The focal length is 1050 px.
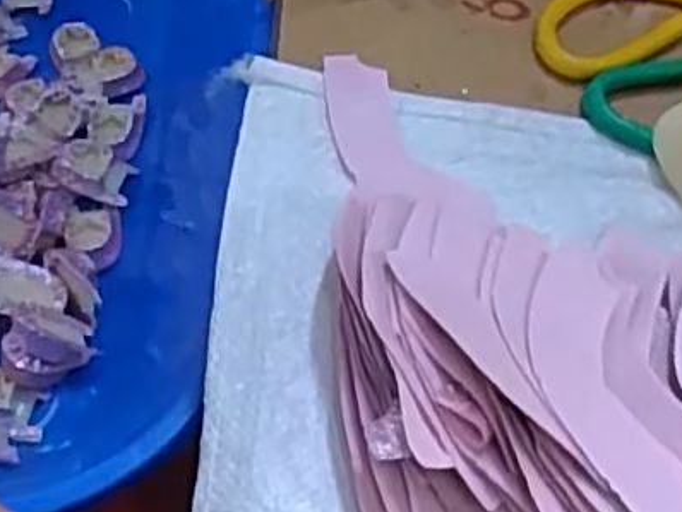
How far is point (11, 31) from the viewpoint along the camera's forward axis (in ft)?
2.508

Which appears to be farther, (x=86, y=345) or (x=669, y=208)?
(x=86, y=345)

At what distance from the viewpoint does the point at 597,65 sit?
47.1 centimetres

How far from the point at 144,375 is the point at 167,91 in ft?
0.768

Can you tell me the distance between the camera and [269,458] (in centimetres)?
36.2

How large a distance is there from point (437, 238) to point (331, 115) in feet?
0.290

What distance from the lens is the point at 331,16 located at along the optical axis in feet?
1.604

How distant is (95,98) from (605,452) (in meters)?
0.494

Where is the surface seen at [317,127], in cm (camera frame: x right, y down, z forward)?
(-1.0, -5.5, 44.3)

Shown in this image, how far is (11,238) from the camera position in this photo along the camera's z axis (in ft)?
2.069

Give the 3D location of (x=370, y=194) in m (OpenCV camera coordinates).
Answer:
(0.011, -0.024, 0.405)

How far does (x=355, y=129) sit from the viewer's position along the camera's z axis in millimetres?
443

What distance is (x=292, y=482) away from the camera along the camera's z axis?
358mm

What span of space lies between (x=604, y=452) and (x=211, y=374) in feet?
0.442

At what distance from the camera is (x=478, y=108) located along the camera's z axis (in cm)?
45.8

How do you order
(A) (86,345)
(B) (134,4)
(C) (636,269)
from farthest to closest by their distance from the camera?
1. (B) (134,4)
2. (A) (86,345)
3. (C) (636,269)

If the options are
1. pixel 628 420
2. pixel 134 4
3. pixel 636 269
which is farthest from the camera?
pixel 134 4

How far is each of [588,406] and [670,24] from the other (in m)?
0.217

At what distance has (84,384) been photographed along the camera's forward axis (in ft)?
1.986

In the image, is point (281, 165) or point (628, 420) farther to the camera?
point (281, 165)

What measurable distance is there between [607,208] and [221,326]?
16.6cm

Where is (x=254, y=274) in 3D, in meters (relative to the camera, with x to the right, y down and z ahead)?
(-0.034, 0.007, 0.405)

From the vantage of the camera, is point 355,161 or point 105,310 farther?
point 105,310
